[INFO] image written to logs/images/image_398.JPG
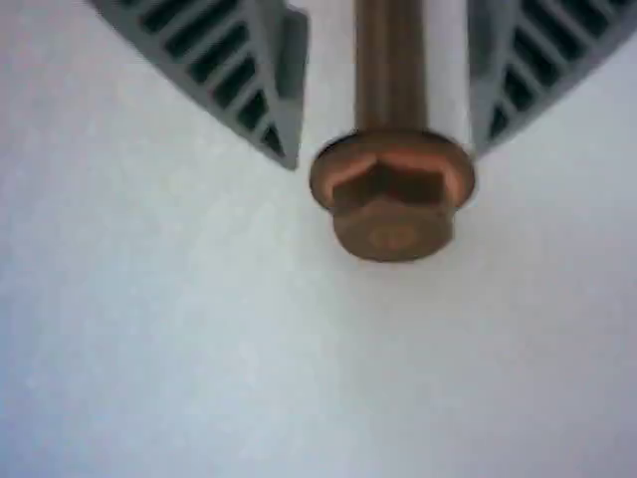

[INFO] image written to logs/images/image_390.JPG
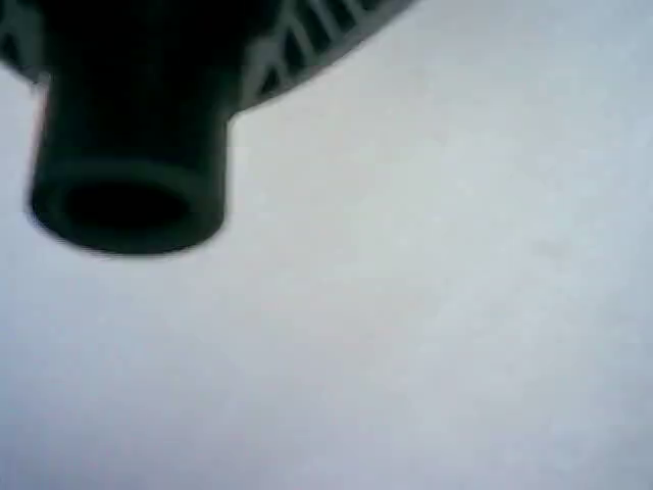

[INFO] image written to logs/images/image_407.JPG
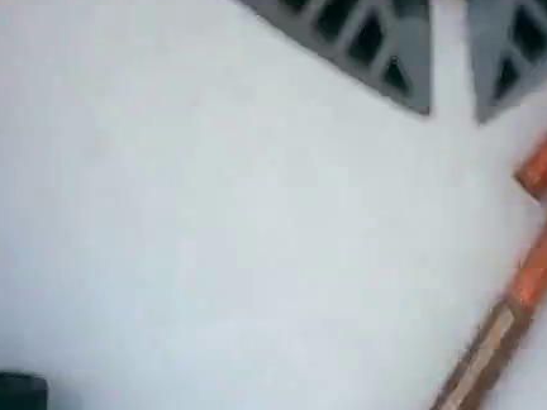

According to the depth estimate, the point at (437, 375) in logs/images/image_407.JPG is 24.9 cm from the camera.
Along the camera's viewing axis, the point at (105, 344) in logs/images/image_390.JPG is 23.0 cm out.
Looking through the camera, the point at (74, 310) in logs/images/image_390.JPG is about 22.7 cm away.
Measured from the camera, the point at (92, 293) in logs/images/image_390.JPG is 22.7 cm away.
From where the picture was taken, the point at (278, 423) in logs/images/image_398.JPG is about 18.1 cm away.
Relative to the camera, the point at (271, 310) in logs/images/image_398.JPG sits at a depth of 16.2 cm.
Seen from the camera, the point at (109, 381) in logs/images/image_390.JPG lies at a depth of 23.2 cm.
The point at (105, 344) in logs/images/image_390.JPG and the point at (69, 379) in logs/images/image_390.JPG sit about 2.5 cm from each other.
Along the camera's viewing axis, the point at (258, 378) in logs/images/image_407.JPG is 26.2 cm out.
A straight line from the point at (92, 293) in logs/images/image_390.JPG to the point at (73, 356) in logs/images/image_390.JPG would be 3.4 cm long.
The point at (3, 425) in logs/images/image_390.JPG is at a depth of 22.9 cm.
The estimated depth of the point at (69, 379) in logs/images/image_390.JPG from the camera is 23.0 cm.
